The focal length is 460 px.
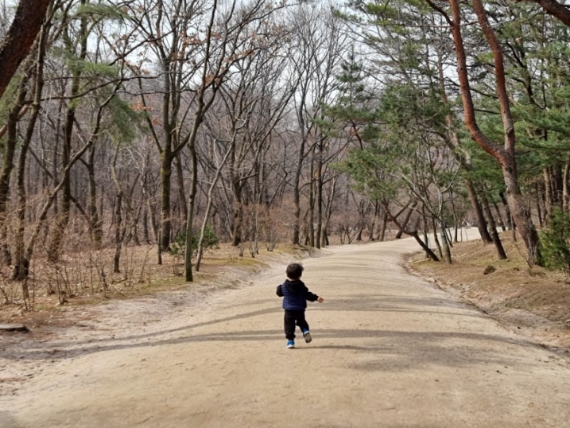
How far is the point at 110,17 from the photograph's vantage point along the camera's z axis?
538 inches

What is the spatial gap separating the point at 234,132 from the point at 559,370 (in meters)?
17.8

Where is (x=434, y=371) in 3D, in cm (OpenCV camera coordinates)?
(163, 172, 501)

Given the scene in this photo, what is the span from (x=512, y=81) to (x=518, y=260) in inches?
320

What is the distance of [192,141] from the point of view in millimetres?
14527

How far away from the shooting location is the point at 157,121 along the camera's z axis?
866 inches

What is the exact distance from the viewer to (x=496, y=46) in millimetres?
11274

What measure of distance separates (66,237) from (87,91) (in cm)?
392

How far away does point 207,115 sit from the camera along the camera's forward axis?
1211 inches

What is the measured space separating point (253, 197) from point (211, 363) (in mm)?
29634

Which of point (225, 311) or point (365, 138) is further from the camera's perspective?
point (365, 138)

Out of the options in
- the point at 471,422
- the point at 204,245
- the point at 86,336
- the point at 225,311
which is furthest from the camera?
the point at 204,245

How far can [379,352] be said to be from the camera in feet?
19.0

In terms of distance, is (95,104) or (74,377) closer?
(74,377)

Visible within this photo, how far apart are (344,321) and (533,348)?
9.22 feet

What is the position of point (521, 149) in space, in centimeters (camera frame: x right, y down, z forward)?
(780, -211, 1518)

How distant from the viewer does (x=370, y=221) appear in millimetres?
61039

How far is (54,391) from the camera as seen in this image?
15.9 feet

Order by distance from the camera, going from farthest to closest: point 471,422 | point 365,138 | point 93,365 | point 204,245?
1. point 365,138
2. point 204,245
3. point 93,365
4. point 471,422

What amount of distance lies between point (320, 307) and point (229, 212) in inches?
1111

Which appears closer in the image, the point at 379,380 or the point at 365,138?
the point at 379,380

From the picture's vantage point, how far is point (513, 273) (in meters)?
12.8

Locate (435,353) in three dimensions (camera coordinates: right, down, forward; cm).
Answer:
(189, 176, 580)
